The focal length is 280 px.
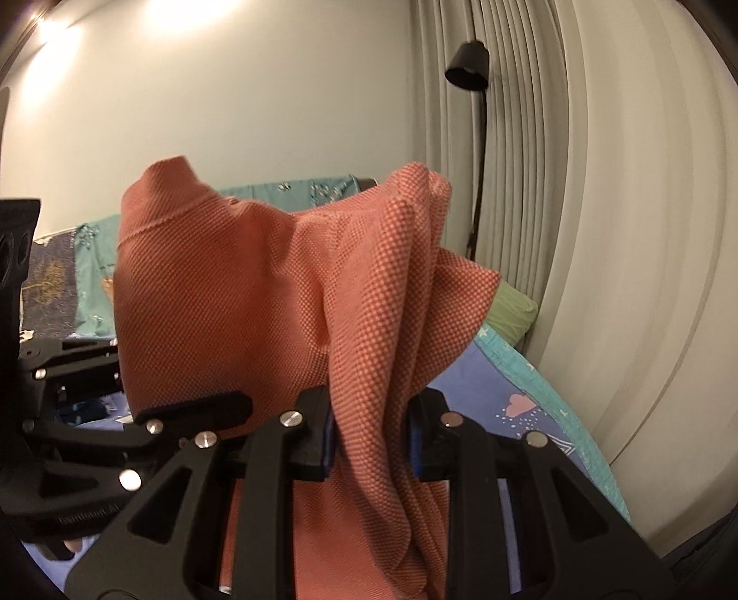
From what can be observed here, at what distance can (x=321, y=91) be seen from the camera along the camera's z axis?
1.063 m

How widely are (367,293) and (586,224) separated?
61.5cm

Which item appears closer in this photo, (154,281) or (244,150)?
(154,281)

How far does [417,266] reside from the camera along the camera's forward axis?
0.283ft

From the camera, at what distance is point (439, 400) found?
0.304 feet

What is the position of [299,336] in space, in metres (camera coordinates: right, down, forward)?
(-0.034, 0.021, 0.133)

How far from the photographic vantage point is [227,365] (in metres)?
0.117

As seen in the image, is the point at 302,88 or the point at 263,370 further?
the point at 302,88

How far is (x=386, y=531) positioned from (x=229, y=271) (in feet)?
0.428

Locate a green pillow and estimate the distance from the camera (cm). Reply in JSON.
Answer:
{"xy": [512, 309], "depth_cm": 62.2}

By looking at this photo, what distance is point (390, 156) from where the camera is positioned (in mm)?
1282

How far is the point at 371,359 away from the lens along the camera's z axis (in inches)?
3.05

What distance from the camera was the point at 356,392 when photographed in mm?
79

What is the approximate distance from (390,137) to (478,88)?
707 mm

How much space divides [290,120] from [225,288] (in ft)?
4.119

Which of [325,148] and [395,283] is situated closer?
[395,283]

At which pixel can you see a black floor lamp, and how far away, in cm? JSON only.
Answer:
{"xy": [470, 69], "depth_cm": 54.3}

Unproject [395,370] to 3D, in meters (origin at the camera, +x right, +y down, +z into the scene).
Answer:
(0.008, 0.024, 0.085)

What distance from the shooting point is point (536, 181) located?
0.647 metres
